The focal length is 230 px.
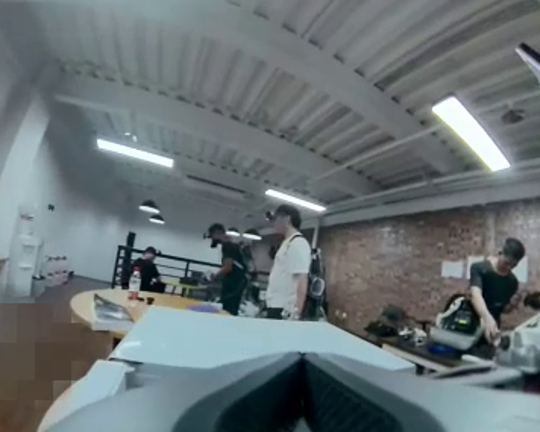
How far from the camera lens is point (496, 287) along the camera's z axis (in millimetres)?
1195

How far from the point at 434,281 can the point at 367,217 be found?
178.6 cm

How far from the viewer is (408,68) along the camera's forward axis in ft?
5.32

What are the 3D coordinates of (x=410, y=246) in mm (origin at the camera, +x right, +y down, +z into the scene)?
(2152, 433, 3121)

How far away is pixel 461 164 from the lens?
2556mm

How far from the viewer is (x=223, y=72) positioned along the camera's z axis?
2210 mm

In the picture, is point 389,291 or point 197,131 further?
point 389,291

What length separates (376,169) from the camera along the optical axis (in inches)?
135.51

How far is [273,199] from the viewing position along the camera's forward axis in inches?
204.77

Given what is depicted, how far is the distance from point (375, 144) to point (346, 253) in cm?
230.5

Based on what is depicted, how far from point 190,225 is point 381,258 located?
4026 millimetres

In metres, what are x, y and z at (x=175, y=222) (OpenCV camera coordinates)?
(-2.103, 0.108, 4.981)

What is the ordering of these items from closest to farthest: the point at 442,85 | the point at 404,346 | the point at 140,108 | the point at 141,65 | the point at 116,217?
the point at 404,346 < the point at 442,85 < the point at 141,65 < the point at 140,108 < the point at 116,217

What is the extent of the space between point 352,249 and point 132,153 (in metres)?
4.10

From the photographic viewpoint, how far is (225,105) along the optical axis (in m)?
2.76

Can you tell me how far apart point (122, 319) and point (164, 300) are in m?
0.69

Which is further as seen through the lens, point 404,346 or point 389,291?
point 389,291

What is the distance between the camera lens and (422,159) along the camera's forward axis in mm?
2826

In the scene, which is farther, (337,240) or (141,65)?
(337,240)

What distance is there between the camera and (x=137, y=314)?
1066 mm

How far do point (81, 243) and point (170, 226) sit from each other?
1.92 metres

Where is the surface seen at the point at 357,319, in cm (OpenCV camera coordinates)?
(152.2, 180.9, 359.1)

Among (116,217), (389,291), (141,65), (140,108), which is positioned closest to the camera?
(141,65)
